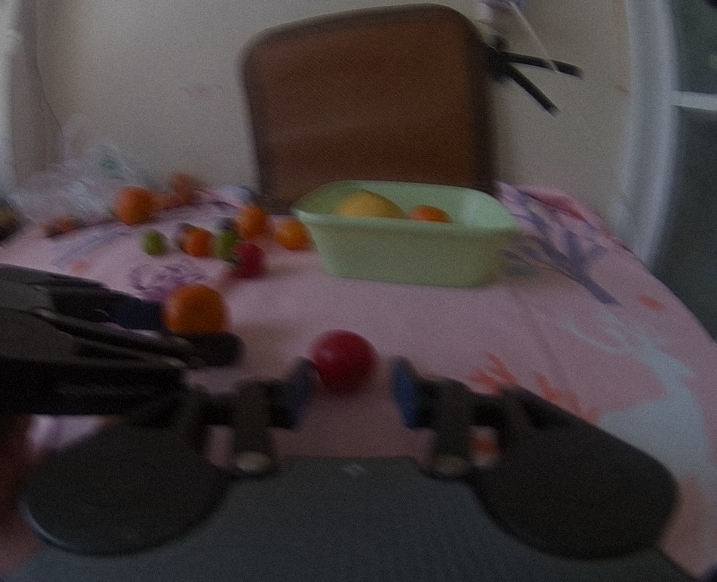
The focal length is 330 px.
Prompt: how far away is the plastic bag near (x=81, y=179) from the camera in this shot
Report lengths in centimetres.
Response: 45.8 cm

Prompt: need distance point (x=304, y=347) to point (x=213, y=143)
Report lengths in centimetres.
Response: 51.5 cm

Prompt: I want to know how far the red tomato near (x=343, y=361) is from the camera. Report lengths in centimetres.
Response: 14.1 cm

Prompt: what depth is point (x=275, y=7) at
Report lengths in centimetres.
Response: 40.6 cm

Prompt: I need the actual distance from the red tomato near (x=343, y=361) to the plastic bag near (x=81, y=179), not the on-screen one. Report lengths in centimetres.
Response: 64.4 cm

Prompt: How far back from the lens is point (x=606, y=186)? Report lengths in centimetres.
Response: 43.8 cm

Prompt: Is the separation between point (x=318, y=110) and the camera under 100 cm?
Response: yes

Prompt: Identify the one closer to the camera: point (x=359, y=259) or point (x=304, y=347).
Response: point (x=304, y=347)

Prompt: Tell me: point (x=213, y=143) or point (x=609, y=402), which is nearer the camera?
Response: point (x=609, y=402)

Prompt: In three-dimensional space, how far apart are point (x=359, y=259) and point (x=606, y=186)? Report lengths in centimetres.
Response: 50.6 cm

